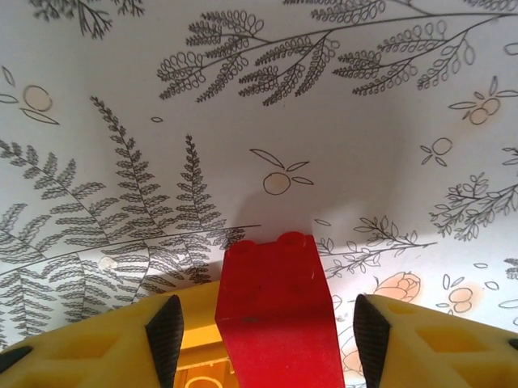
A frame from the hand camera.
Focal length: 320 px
Suppose a straight sweep across the picture passes the yellow-orange lego at column 191, row 343 and then the red lego at column 275, row 315. Does it end on the left or right side? Return JSON.
Answer: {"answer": "right"}
Sweeping the red lego at column 275, row 315 closer to the yellow-orange lego at column 191, row 343: fingers go on which side of the red lego at column 275, row 315, left or right, in the camera view? Return JSON.
Answer: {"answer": "right"}
